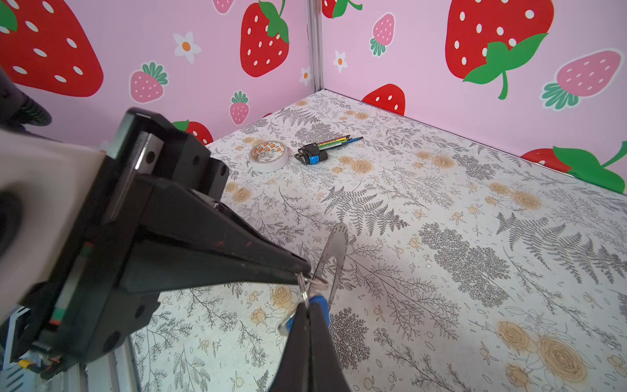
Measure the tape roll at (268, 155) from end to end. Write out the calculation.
Physical span: about 8.8 cm
Edges: (250, 161), (287, 151)
Span in pixels = sqrt((287 - 250)^2 + (161 - 151)^2) = 38 px
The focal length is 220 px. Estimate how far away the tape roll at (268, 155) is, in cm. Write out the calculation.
Depth = focal length * physical span / span in pixels = 220 * 8.8 / 38 = 50.9 cm
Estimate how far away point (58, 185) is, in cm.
8.0
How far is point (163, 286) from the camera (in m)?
0.093
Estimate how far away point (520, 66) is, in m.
0.423
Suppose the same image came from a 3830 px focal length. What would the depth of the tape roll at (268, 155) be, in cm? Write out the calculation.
Depth = focal length * physical span / span in pixels = 3830 * 8.8 / 38 = 886.9 cm
